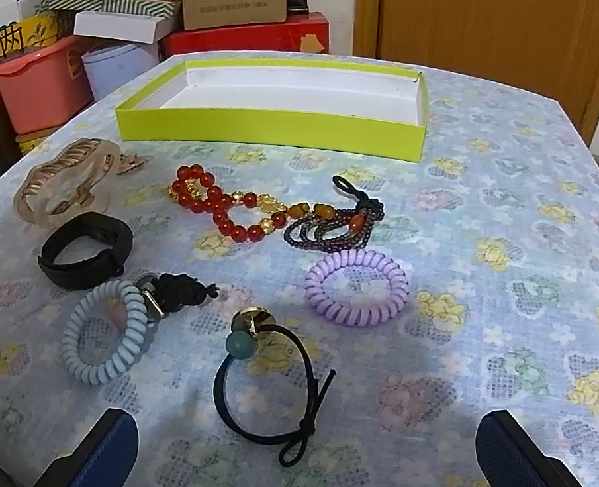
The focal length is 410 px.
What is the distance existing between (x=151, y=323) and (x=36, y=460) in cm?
9.2

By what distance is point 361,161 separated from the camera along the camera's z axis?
31.5cm

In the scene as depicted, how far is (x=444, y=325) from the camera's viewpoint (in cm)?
19.4

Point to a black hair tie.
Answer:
(267, 385)

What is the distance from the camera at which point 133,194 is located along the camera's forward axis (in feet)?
0.947

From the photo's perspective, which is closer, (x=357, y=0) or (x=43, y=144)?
(x=43, y=144)

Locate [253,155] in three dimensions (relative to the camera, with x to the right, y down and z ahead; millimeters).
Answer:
(-37, -71, 323)

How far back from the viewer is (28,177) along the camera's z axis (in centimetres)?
23.1

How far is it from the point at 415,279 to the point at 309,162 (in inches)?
5.39

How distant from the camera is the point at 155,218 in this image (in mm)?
263

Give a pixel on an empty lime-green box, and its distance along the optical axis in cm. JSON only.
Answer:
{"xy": [267, 127], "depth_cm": 32.0}

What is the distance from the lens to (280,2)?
84.9 centimetres

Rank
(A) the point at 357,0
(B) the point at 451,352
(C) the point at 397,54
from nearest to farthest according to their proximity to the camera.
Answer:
(B) the point at 451,352
(A) the point at 357,0
(C) the point at 397,54

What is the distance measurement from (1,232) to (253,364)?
0.247m

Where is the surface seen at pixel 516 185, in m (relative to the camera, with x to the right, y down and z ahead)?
(0.175, -0.052, 0.297)

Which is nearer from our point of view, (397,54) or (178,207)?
(178,207)

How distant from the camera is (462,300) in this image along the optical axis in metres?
0.207

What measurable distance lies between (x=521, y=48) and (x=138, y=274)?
126.4cm

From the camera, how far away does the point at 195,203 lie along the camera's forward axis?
0.265 m
